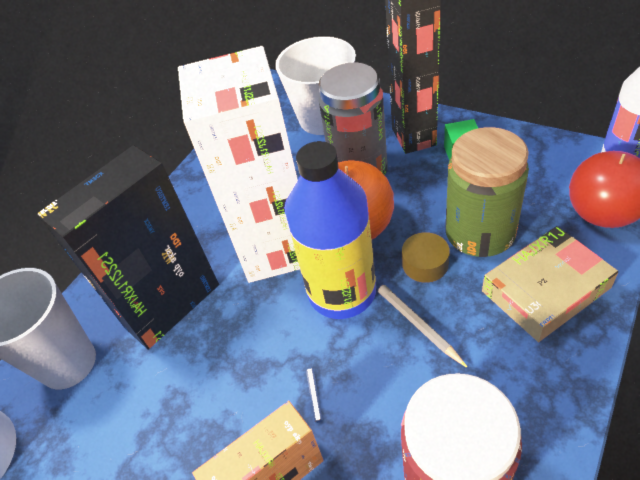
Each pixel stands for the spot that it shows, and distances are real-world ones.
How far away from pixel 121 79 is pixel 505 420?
1922mm

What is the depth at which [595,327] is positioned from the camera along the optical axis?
49.2cm

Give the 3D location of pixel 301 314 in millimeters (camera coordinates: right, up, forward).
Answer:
(-17, -70, 541)

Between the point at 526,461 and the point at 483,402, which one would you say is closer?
the point at 483,402

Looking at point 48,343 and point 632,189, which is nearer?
point 48,343

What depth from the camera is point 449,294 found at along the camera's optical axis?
1.748ft

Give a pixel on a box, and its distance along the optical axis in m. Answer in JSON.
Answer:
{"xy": [548, 282], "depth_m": 0.496}

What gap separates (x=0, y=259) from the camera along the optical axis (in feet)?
4.941

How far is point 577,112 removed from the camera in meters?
1.560

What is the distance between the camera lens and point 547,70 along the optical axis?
1692 mm

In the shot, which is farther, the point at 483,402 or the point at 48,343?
the point at 48,343

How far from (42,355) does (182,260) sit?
13.7 centimetres

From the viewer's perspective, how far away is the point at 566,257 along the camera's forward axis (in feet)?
1.671

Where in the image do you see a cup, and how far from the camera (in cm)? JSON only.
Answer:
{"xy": [50, 339], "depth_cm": 46.8}

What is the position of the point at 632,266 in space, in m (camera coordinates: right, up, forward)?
(0.285, -0.024, 0.525)

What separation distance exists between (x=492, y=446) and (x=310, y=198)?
0.687 feet

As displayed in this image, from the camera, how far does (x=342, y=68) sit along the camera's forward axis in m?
0.569

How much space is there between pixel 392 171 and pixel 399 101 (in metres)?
0.077

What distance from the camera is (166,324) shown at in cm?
54.2
